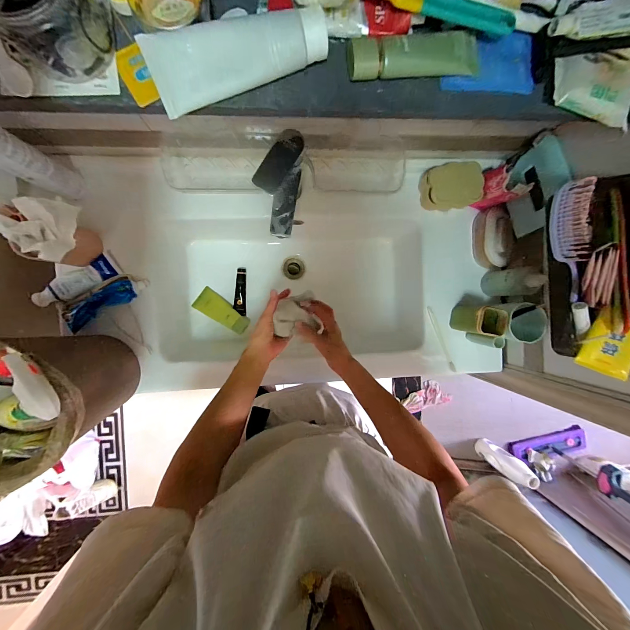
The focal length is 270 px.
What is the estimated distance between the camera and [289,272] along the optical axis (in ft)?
2.539

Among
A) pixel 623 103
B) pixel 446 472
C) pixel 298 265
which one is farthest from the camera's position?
pixel 298 265

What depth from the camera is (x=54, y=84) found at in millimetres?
257

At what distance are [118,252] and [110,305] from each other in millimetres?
113

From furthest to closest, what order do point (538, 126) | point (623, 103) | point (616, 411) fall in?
1. point (538, 126)
2. point (616, 411)
3. point (623, 103)

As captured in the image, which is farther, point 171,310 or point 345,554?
point 171,310

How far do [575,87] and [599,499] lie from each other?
5.125 feet

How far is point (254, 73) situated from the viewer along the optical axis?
261mm

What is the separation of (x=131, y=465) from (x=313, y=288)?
128.7cm

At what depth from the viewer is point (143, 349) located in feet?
1.979

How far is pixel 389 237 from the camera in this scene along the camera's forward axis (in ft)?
2.322

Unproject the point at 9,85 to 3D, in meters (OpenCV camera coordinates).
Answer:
(-0.278, -0.209, 0.249)

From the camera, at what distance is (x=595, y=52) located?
0.911 feet

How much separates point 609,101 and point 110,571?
643 mm

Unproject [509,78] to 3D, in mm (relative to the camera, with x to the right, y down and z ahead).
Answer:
(210, -255, 294)

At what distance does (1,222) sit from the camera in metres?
0.441

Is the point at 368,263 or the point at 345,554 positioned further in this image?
the point at 368,263

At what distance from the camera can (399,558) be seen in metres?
0.217

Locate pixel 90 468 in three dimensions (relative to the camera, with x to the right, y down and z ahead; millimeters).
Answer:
(-1007, 687, 1227)

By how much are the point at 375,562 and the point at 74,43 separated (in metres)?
0.500

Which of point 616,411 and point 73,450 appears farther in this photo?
point 73,450

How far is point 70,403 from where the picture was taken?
0.378 metres

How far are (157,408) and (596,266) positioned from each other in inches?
67.41
